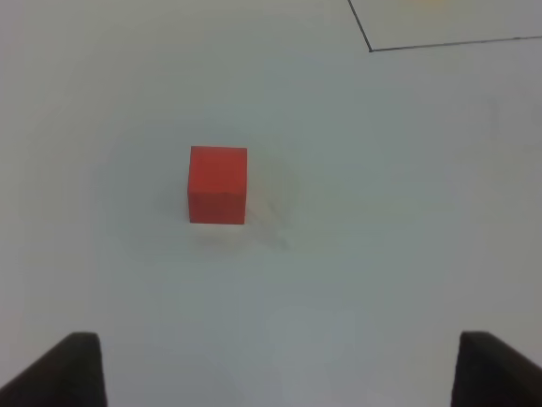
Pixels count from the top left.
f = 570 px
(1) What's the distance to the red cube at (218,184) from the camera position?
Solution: 0.320 m
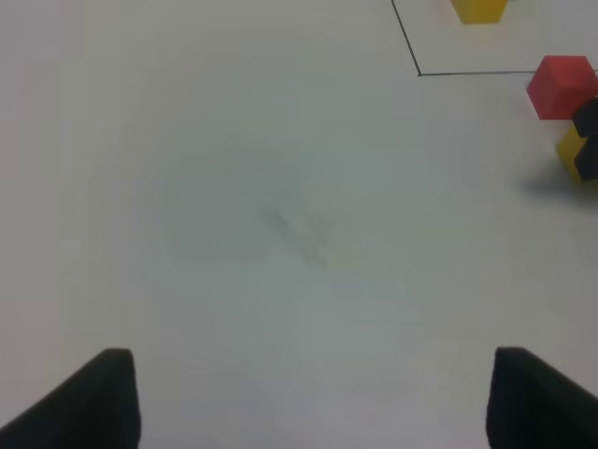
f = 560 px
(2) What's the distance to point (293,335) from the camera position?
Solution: 0.325 m
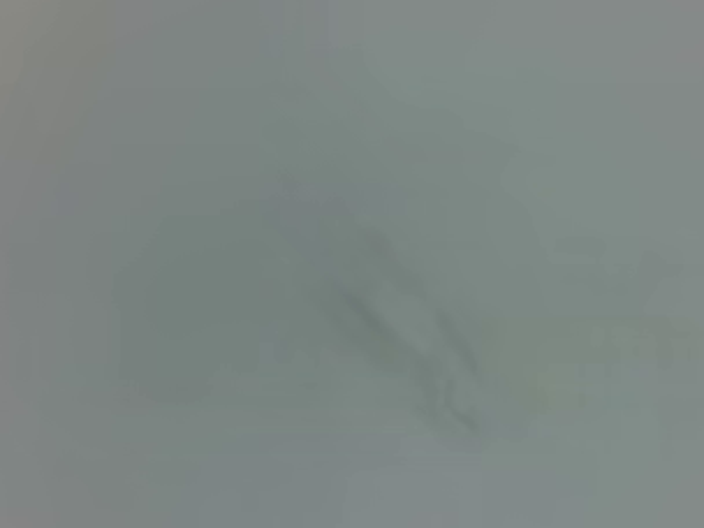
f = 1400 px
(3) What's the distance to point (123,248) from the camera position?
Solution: 0.378 m
